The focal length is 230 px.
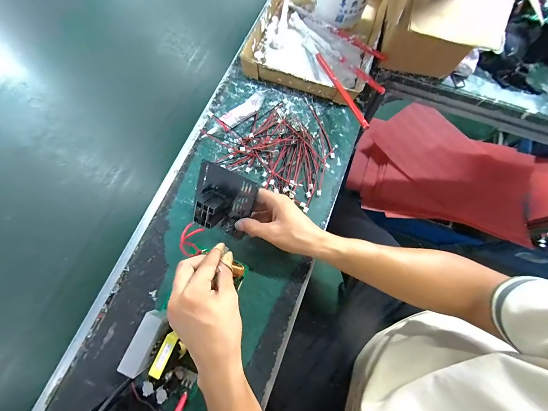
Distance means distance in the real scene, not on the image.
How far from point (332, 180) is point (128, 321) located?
0.389 meters

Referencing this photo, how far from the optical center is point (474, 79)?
47.5cm

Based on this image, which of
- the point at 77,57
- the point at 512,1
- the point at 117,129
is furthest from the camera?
the point at 117,129

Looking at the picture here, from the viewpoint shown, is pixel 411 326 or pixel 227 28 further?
pixel 227 28

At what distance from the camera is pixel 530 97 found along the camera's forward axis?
45.3cm

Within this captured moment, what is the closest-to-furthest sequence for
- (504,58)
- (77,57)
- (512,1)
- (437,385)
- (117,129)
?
(437,385) → (512,1) → (504,58) → (77,57) → (117,129)

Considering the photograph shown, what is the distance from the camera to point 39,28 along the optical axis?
3.618 feet

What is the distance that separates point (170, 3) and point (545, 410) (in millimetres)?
1808

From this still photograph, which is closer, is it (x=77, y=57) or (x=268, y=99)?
(x=268, y=99)

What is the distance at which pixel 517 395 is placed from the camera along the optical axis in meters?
0.204

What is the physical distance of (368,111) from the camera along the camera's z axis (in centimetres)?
60.8

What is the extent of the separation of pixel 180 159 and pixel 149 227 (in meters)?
0.130

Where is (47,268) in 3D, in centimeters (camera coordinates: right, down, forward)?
(-100.8, 28.1, 102.9)

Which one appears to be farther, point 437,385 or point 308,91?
point 308,91

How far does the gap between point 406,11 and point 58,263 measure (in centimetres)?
149.0

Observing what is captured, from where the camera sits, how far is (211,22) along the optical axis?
1298 mm

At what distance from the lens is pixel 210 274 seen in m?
0.268

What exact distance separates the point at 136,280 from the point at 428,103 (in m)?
0.676

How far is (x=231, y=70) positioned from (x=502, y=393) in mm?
601

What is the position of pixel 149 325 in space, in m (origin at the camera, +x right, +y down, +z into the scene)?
(-0.156, 0.151, 0.289)

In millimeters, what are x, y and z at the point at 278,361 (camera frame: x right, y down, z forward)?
(7, 222, 330)

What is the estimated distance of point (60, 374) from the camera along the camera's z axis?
0.327m

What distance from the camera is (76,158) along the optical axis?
1214 millimetres
